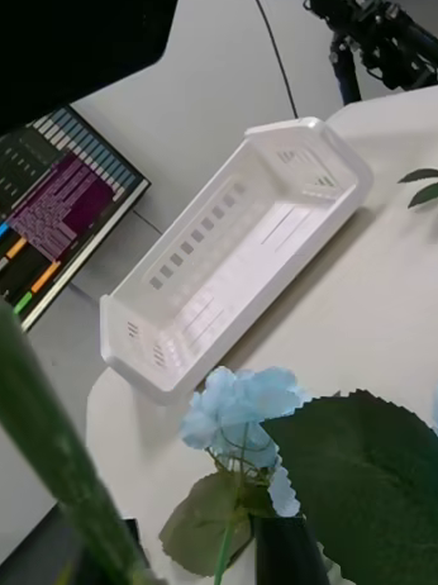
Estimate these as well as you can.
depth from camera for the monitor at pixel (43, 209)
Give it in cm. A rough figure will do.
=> 195 cm
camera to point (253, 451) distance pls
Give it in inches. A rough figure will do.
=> 15 in
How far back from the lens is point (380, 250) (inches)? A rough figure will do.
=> 20 in
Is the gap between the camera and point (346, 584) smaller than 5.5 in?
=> Nope
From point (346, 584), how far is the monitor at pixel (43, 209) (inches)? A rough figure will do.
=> 74 in
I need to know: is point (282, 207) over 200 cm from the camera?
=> Nope
